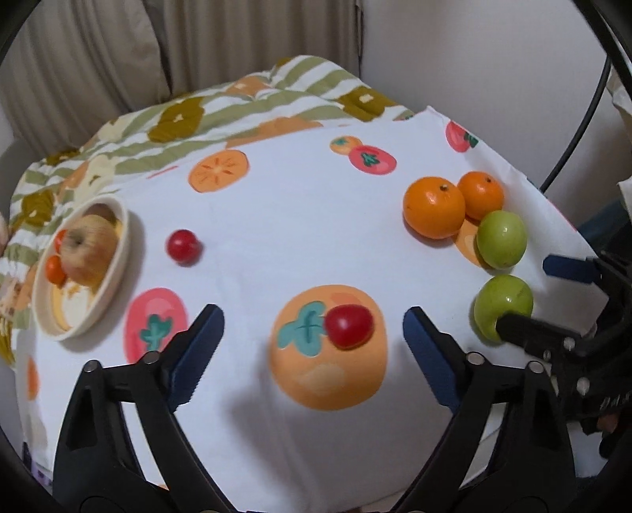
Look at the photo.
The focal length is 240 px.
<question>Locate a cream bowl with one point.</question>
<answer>(119, 261)</answer>
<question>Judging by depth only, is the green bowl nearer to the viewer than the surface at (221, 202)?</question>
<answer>can't see any green bowl</answer>
